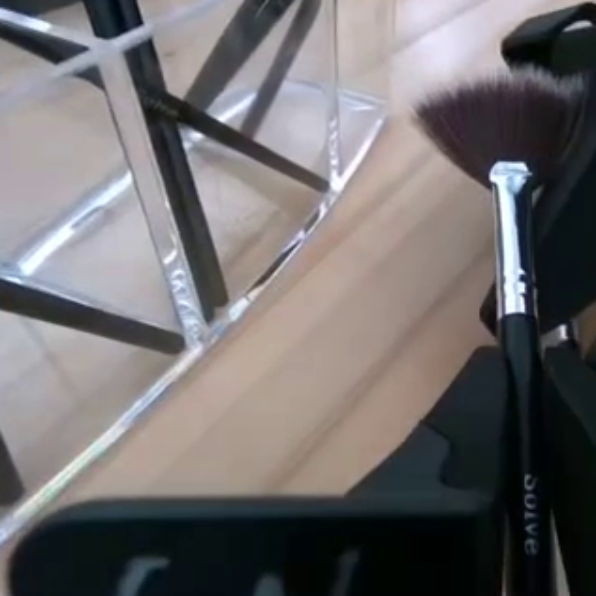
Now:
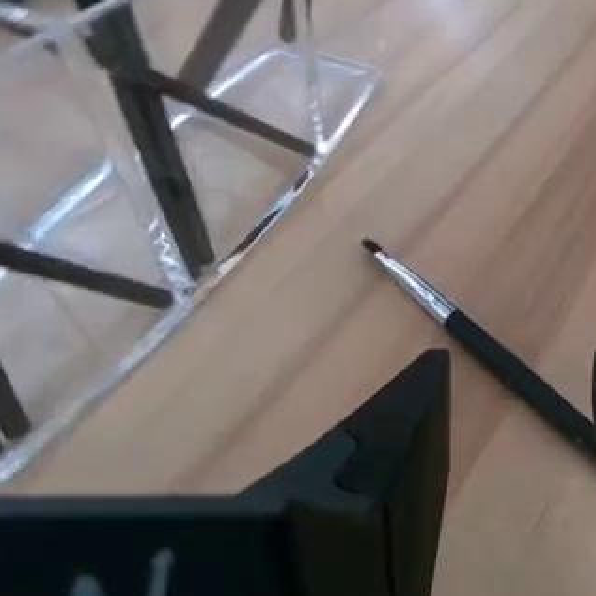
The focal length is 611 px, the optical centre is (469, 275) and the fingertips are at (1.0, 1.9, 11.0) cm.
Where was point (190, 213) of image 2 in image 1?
[204, 248]
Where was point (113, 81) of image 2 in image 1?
[142, 107]
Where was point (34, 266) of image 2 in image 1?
[35, 308]
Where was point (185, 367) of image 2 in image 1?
[194, 425]
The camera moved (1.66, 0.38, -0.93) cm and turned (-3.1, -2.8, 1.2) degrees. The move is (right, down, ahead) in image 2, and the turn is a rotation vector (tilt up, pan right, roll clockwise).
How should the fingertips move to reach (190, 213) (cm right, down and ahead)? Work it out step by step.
In image 1: (204, 248)
Lens distortion: small
Corrected for the turn = (204, 248) rotated by (3.1, 2.8, -1.2) degrees = (237, 221)
Disparity in x = 237 − 190 = 47 px
Pixels from centre = 237 − 469 = -232 px
Depth = (focal length × move right − pixels from centre × move ahead) / disparity = (611 × 1.66 − (-232) × (-0.93)) / 47 = (1014.26 − 215.76) / 47 = 798.5 / 47 = 17.0 cm
Right of the camera = (x − centre x) × depth / focal length = (190 − 469) × 17.0 / 611 = -7.8 cm
Down from the camera = (y − centre y) × depth / focal length = (213 − 275) × 17.0 / 611 = -1.7 cm
Offset = (right, down, depth) − fingertips = (-7.8, -1.7, 17.0) − (1.0, 1.9, 11.0) = (-8.8, -3.6, 6.0) cm
Would closing now pinch that exact spot? no
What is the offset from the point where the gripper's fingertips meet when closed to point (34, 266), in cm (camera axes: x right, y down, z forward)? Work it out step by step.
In image 1: (35, 308)
Lens distortion: small
Corrected for the turn = (35, 308) rotated by (3.1, 2.8, -1.2) degrees = (80, 283)
Disparity in x = 80 − 34 = 46 px
Pixels from centre = 80 − 469 = -389 px
Depth = (focal length × move right − pixels from centre × move ahead) / disparity = (611 × 1.66 − (-389) × (-0.93)) / 46 = (1014.26 − 361.77) / 46 = 652.49 / 46 = 14.2 cm
Right of the camera ≈ -10.3 cm
Down from the camera ≈ -0.2 cm
Offset = (right, down, depth) − fingertips = (-10.3, -0.2, 14.2) − (1.0, 1.9, 11.0) = (-11.3, -2.1, 3.2) cm
Would closing now pinch that exact spot? no
